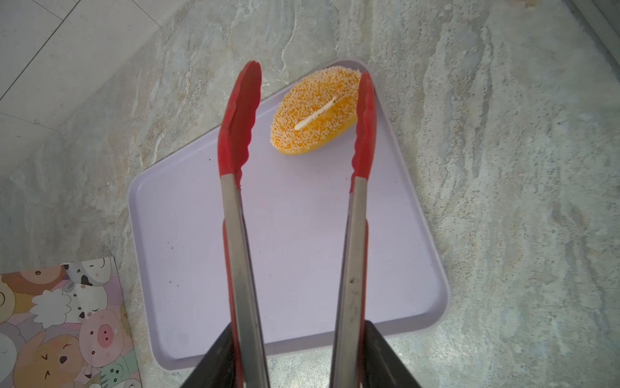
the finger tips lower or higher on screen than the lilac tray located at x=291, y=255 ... lower
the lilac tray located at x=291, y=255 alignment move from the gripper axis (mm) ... left: 6 / down: 71
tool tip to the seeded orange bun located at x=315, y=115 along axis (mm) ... 149
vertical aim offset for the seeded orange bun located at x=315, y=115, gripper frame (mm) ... up: 70
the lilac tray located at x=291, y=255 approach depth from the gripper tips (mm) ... 142
